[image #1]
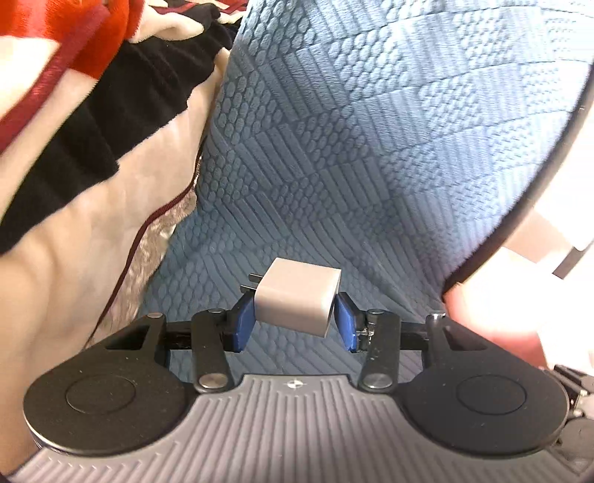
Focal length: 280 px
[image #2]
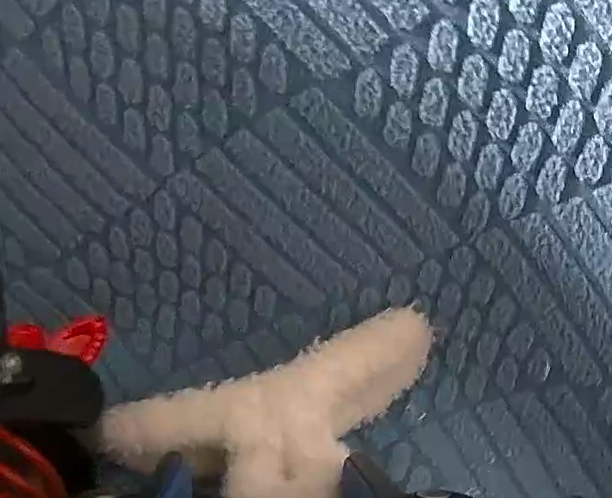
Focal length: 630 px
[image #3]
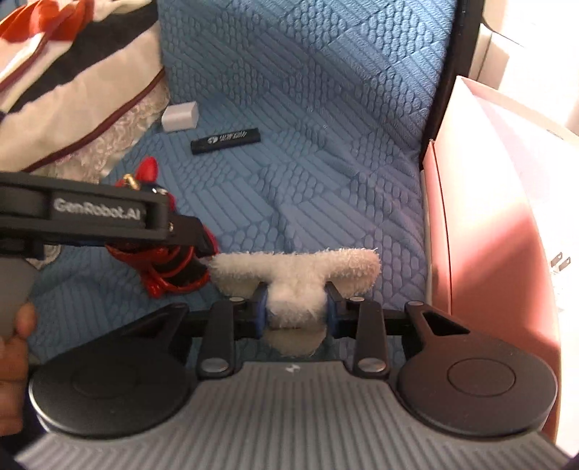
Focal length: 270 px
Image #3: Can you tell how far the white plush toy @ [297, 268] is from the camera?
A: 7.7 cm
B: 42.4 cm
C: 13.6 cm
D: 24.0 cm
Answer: C
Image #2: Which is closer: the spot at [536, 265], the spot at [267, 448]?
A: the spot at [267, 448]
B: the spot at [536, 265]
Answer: A
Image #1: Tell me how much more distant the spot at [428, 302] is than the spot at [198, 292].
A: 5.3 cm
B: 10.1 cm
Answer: B
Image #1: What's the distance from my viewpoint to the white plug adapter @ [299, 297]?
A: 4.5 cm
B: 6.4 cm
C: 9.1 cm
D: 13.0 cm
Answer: D
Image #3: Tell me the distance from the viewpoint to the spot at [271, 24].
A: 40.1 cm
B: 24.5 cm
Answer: B
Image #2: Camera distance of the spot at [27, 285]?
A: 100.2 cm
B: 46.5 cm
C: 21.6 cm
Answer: C
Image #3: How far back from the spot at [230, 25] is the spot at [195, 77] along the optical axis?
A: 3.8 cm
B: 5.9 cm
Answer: B
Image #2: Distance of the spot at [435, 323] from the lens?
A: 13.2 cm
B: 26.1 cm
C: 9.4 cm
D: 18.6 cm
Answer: D
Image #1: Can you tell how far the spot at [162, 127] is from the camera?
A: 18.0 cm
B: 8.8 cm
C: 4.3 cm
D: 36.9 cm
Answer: A
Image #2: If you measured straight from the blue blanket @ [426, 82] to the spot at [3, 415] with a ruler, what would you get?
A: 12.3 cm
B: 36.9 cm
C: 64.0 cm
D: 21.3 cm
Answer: A
